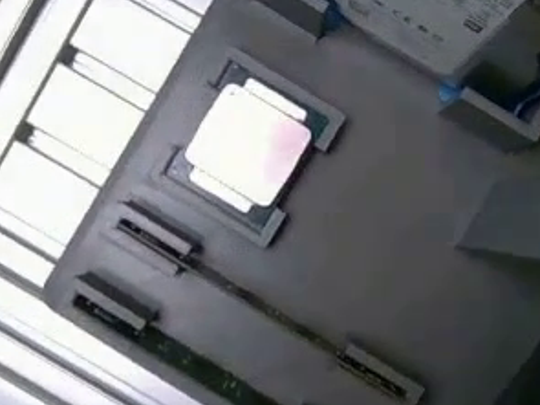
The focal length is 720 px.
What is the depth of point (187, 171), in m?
0.302
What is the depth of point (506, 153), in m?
0.305
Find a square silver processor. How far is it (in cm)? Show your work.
Position in the image: (246, 149)
Endpoints: (217, 196), (279, 95)
Span in pixels = sqrt((279 - 217)^2 + (196 - 95)^2) = 119 px
Actual span ≈ 4.9 cm
Distance = focal length * actual span / span in pixels = 720 * 4.9 / 119 = 29.6 cm
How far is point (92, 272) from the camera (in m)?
0.315
